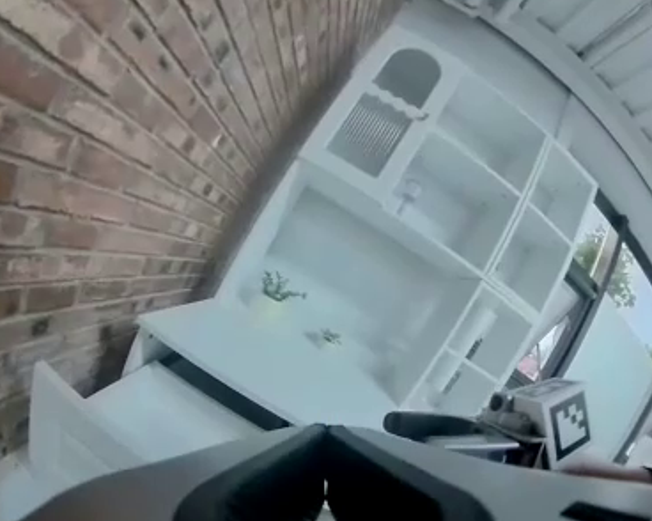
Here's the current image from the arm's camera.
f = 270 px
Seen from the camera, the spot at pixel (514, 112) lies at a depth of 84.7 cm.
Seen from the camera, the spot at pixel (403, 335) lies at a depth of 104.3 cm.
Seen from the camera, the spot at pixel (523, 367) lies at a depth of 147.8 cm.
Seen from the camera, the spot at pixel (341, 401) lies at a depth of 60.5 cm.
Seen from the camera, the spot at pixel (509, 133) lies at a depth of 94.5 cm.
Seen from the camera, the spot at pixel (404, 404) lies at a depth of 78.4 cm.
